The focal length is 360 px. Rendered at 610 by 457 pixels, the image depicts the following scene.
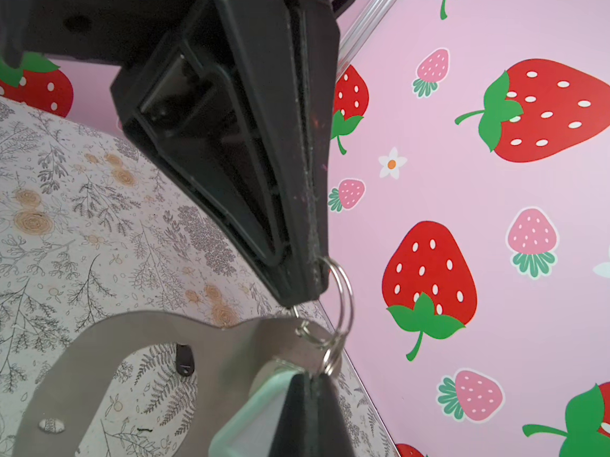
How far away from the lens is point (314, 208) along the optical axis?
102mm

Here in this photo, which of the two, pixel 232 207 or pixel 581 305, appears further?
pixel 581 305

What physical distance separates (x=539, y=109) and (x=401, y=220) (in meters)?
0.29

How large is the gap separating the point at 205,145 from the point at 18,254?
392 millimetres

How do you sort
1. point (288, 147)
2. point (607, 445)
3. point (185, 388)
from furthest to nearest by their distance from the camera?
point (607, 445), point (185, 388), point (288, 147)

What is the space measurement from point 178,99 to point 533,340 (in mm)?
590

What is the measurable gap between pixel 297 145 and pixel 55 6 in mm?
63

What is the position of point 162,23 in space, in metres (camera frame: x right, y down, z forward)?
(-0.037, -0.050, 0.089)

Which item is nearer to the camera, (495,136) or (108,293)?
(108,293)

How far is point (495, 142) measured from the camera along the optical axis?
23.43 inches

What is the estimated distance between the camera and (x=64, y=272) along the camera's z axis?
16.50 inches

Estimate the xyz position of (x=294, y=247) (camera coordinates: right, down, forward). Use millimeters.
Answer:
(-3, 4, 100)

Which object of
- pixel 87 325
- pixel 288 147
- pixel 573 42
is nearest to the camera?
pixel 288 147

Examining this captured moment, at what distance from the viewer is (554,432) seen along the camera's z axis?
1.630ft

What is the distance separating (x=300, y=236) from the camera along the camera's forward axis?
0.10 meters

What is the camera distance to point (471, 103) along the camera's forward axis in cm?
63.1

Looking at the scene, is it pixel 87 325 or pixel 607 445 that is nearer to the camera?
pixel 87 325

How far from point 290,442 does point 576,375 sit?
573 mm

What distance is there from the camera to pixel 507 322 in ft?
1.81

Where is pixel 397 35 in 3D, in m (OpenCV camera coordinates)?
(0.207, -0.404, 0.756)

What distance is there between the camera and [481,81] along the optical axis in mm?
626

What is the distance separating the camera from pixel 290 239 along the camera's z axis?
0.337 ft

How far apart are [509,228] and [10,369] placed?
63.9 cm
